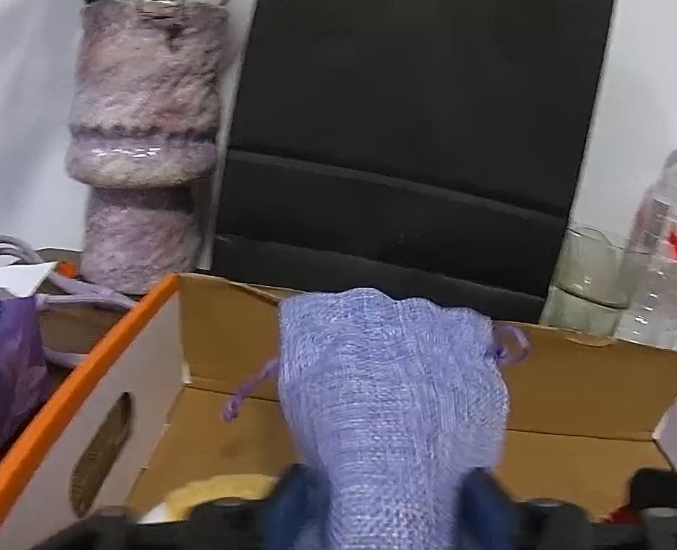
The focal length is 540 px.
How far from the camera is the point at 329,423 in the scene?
0.142 meters

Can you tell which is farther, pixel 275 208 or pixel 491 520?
pixel 275 208

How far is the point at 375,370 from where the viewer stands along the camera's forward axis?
158 mm

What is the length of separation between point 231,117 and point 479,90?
0.581 feet

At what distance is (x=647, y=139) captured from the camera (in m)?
0.441

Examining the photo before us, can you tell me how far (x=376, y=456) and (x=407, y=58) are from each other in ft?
1.005

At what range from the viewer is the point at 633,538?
0.259 ft

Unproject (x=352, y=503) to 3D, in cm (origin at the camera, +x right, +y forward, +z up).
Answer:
(0.3, 11.5, -5.2)

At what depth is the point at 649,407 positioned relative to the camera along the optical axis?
30.3cm

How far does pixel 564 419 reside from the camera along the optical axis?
1.020ft

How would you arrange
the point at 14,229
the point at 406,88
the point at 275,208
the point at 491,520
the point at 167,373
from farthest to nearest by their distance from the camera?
the point at 14,229 > the point at 275,208 > the point at 406,88 > the point at 167,373 > the point at 491,520

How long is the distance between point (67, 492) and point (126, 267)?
0.290 metres

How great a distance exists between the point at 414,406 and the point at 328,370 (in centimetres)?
3.2

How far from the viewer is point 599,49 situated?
0.318 meters

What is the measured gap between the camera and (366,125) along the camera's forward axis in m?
0.371

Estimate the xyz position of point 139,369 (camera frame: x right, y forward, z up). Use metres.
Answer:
(-0.094, 0.236, -0.042)

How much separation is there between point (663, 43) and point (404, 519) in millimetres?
503

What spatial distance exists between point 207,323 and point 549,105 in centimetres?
26.7

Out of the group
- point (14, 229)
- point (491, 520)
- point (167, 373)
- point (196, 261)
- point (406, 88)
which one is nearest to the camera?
point (491, 520)

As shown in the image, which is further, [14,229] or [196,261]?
[14,229]

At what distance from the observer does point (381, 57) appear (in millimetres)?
358

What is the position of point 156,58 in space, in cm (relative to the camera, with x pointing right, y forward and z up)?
(-13.7, 36.3, 16.5)

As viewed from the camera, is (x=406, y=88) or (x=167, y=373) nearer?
(x=167, y=373)
